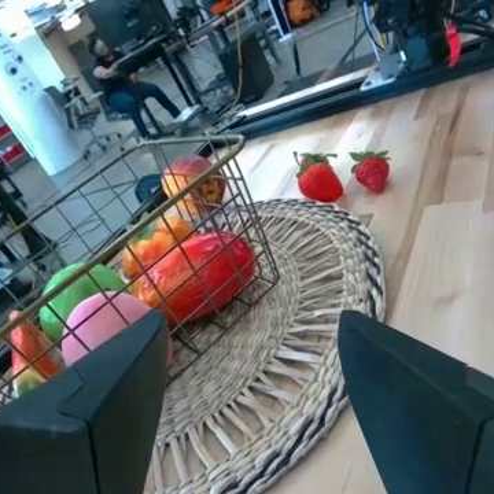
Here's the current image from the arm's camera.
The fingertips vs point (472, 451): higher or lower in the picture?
higher
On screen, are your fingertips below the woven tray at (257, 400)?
no
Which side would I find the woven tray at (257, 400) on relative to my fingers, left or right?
right
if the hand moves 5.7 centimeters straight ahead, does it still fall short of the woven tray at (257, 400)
yes
